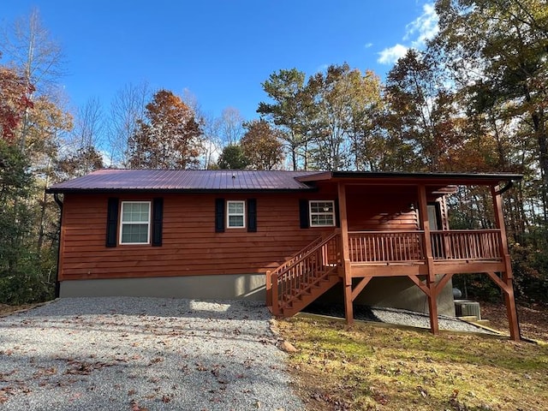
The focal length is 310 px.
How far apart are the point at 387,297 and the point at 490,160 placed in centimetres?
1126

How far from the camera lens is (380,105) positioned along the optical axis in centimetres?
2159

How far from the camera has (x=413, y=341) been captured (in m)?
6.59

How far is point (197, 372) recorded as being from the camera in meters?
4.05

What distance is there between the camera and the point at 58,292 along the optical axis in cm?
848

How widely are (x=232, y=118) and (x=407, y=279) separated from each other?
2286cm

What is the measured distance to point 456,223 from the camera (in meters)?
16.9

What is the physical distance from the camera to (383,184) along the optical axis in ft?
25.7

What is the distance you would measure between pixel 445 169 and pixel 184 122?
1868cm

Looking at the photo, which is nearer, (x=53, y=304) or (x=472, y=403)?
(x=472, y=403)

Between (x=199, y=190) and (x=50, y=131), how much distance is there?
1666 cm

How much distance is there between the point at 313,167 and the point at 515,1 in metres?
14.5

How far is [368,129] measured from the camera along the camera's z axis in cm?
2161

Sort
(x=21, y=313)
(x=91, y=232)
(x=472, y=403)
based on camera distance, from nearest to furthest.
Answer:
(x=472, y=403) < (x=21, y=313) < (x=91, y=232)

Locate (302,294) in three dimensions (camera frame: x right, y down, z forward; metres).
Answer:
(0.71, 2.19, 7.59)

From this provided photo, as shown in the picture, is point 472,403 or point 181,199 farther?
point 181,199

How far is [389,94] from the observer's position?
19750 millimetres

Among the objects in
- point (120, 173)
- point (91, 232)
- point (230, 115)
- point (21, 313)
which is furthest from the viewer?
point (230, 115)

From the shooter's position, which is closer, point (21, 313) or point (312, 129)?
point (21, 313)

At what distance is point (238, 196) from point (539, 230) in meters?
13.6

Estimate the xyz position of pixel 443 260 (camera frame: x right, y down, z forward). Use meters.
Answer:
(4.37, 1.42, 7.89)

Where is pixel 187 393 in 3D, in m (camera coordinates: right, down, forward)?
(-0.97, 2.11, 3.45)

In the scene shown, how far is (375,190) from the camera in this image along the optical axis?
30.8 ft
